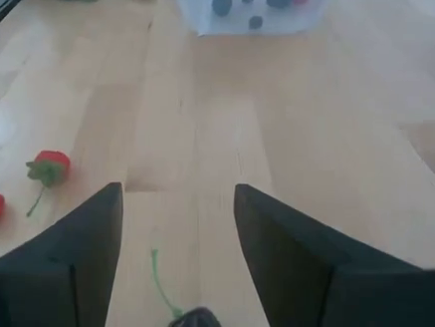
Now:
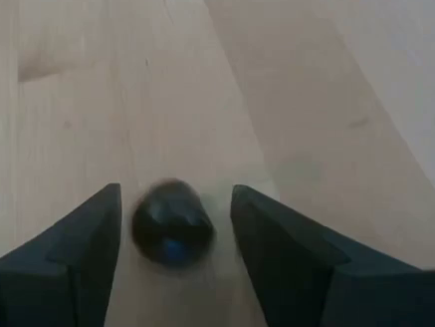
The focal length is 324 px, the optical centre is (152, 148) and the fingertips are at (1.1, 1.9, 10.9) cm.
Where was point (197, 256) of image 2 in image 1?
out of view
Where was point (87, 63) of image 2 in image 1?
[176, 189]
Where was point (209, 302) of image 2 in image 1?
out of view
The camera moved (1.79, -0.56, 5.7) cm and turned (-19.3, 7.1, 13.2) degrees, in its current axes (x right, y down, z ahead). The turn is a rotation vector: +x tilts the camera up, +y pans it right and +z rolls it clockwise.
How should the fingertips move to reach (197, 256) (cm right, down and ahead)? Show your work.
In image 1: out of view, so can't triangulate
Depth by eye ≈ 10.2 cm
Right of the camera = (x - centre x) × depth / focal length = (197 - 152) × 10.2 / 324 = 1.4 cm
Down from the camera = (y - centre y) × depth / focal length = (256 - 148) × 10.2 / 324 = 3.4 cm
Offset = (right, down, depth) - fingertips = (1.4, 3.4, 10.2) - (1.1, 1.9, 10.9) = (0.3, 1.5, -0.7) cm
Between the fingers? maybe
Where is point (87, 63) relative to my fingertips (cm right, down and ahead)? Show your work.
In image 1: (176, 189)
Lens distortion: small
With the camera's turn undone = (176, 189) rotated by (19.3, -7.1, -13.2) degrees = (132, 77)
Parallax in x = 132 - 87 = 45 px
Pixels from centre = 132 - 152 = -20 px
Depth = (focal length × move right - pixels from centre × move ahead) / parallax = (324 × 1.79 - (-20) × 5.7) / 45 = (579.96 - (-114)) / 45 = 693.96 / 45 = 15.4 cm
Right of the camera = (x - centre x) × depth / focal length = (87 - 152) × 15.4 / 324 = -3.1 cm
Down from the camera = (y - centre y) × depth / focal length = (63 - 148) × 15.4 / 324 = -4.0 cm
Offset = (right, down, depth) - fingertips = (-3.1, -4.0, 15.4) - (1.1, 1.9, 10.9) = (-4.2, -5.9, 4.5) cm
Between the fingers? no
